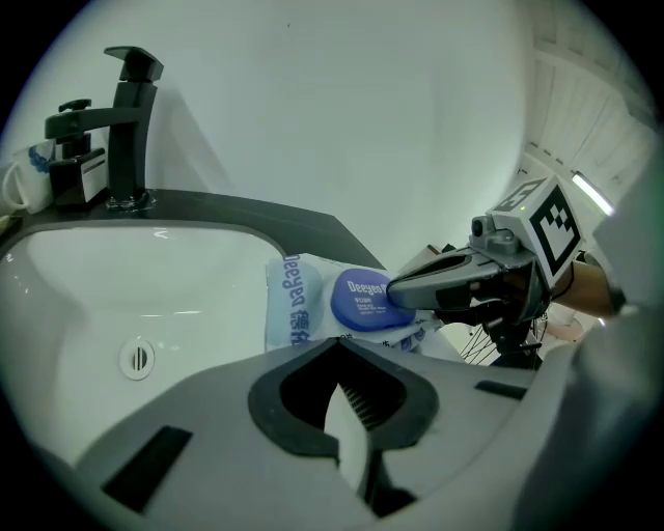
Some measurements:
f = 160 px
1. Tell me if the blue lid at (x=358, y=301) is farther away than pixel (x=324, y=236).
No
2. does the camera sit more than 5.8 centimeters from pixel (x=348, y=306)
Yes
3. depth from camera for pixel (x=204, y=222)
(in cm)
17.0 centimeters
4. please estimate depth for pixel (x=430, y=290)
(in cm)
12.0 centimeters
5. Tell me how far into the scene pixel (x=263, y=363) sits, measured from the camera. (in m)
0.069 meters
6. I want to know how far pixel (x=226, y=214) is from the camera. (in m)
0.201 meters
